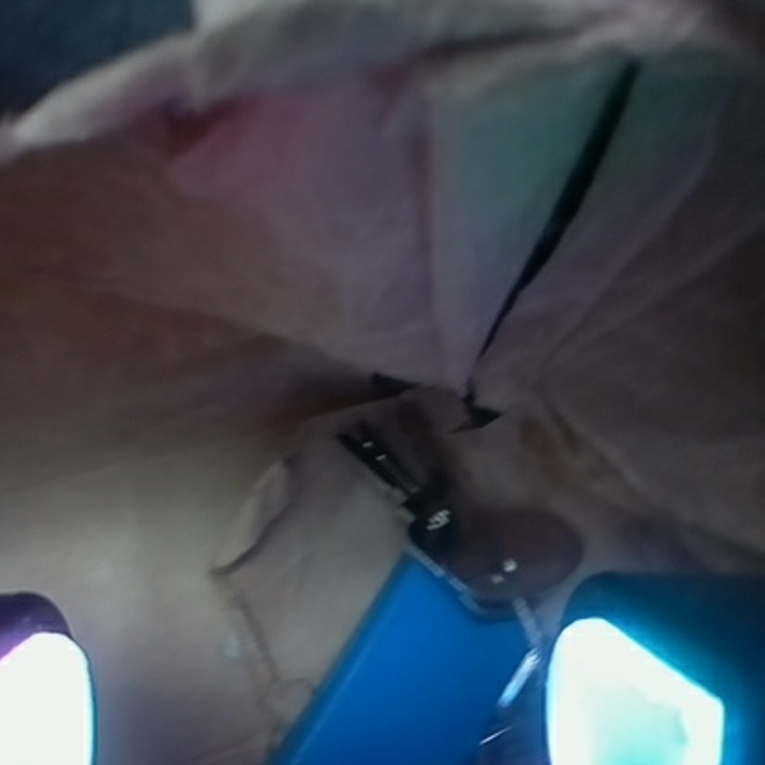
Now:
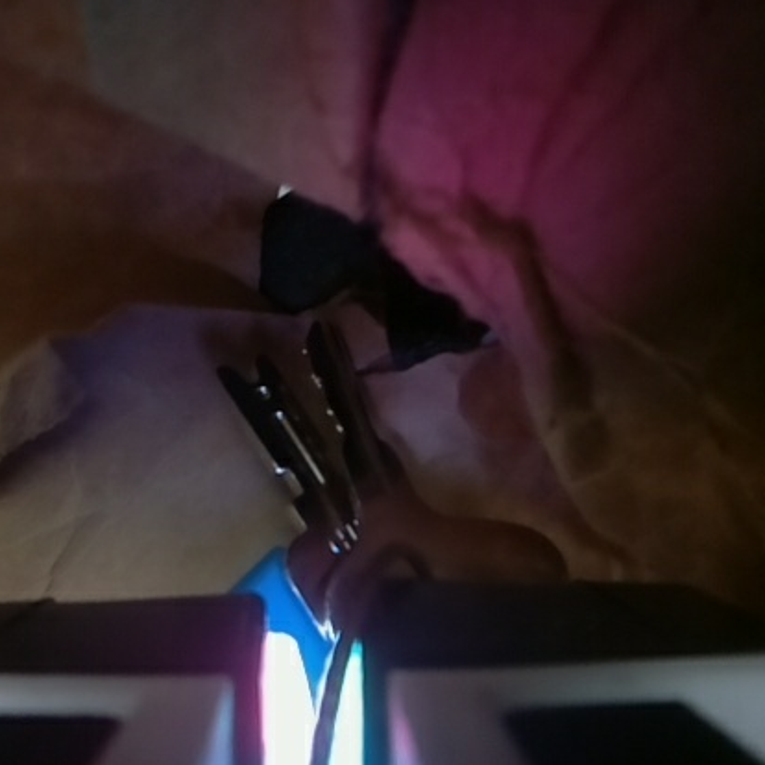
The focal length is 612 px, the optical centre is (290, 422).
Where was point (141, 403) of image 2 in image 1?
[321, 479]
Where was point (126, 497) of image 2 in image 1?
[327, 538]
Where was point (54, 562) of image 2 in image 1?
[297, 586]
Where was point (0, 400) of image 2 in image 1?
[258, 500]
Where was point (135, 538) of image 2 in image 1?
[338, 561]
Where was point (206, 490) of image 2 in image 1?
[371, 523]
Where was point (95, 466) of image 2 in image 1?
[305, 524]
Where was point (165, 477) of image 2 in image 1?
[346, 521]
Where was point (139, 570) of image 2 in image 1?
[346, 580]
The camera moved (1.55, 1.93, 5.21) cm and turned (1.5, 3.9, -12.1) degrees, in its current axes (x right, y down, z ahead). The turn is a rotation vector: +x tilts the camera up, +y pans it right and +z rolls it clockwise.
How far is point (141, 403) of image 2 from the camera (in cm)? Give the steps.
Match in image 1: (321, 479)
Lens distortion: small
With the camera's turn undone = (321, 479) rotated by (-1.5, -3.9, 12.1) degrees = (265, 496)
Shift in x = 265 - 141 = 124 px
Pixels from centre = 265 - 290 = -25 px
Depth = (focal length × move right - pixels from centre × move ahead) / shift = (612 × 1.55 - (-25) × 5.21) / 124 = (948.6 - (-130.25)) / 124 = 1078.85 / 124 = 8.7 cm
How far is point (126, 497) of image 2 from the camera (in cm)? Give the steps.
Match in image 1: (327, 538)
Lens distortion: small
With the camera's turn undone = (327, 538) rotated by (-1.5, -3.9, 12.1) degrees = (259, 555)
Shift in x = 259 - 126 = 133 px
Pixels from centre = 259 - 290 = -31 px
Depth = (focal length × move right - pixels from centre × move ahead) / shift = (612 × 1.55 - (-31) × 5.21) / 133 = (948.6 - (-161.51)) / 133 = 1110.11 / 133 = 8.3 cm
